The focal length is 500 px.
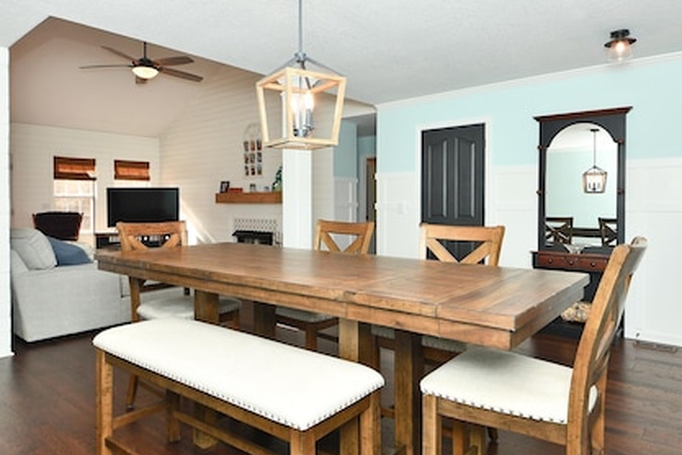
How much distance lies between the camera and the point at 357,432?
1.80 m

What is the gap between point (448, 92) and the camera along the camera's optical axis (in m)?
5.20

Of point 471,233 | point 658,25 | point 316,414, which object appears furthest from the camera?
point 658,25

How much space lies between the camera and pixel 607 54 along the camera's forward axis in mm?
3934

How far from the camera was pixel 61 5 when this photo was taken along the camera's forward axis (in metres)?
2.84

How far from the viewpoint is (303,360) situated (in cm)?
172

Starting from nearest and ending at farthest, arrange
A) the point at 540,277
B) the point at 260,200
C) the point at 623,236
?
the point at 540,277
the point at 623,236
the point at 260,200

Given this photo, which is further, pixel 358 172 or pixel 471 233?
pixel 358 172

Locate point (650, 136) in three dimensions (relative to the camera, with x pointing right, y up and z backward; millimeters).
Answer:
(2518, 746, -4160)

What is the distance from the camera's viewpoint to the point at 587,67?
4.34 m

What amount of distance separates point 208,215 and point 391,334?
659 centimetres

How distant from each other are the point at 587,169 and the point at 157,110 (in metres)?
6.51

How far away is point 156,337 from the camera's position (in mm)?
2023

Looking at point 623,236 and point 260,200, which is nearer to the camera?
point 623,236

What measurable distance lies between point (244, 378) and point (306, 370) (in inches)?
7.8

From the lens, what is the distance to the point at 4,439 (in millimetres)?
2376

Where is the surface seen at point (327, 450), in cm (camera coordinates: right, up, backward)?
(-6, -101, -234)

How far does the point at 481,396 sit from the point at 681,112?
3653mm

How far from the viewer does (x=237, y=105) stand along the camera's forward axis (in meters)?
7.71

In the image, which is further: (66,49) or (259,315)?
(66,49)

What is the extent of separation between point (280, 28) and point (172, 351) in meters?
2.35

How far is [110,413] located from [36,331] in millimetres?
2311

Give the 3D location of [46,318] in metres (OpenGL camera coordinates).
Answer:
(-2.33, -0.71, -3.95)
